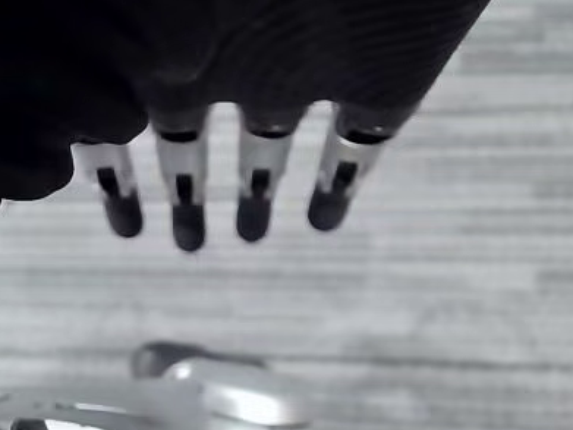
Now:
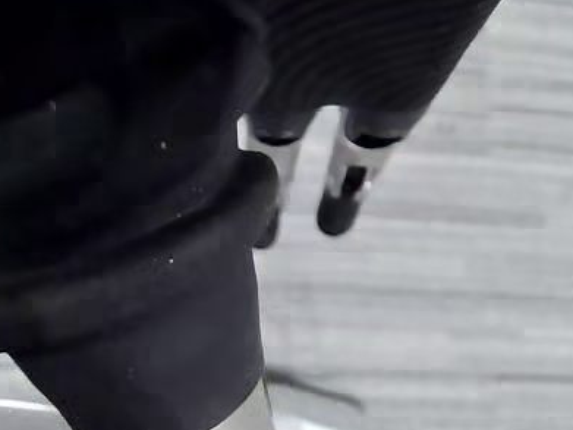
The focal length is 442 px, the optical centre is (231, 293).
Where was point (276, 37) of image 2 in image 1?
on the gripper
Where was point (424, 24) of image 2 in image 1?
on the gripper
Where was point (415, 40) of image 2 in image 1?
on the gripper
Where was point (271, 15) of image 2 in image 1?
on the gripper
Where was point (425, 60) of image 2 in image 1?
on the gripper
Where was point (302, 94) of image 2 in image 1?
on the gripper
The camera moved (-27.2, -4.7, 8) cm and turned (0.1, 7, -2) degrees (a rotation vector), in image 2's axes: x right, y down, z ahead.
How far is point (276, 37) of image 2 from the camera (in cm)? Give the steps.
Match in image 1: it moves with the camera, so can't triangulate
Estimated depth ≈ 7.7 cm
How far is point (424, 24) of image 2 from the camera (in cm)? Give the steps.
Match in image 1: it moves with the camera, so can't triangulate
Estimated depth ≈ 7.4 cm
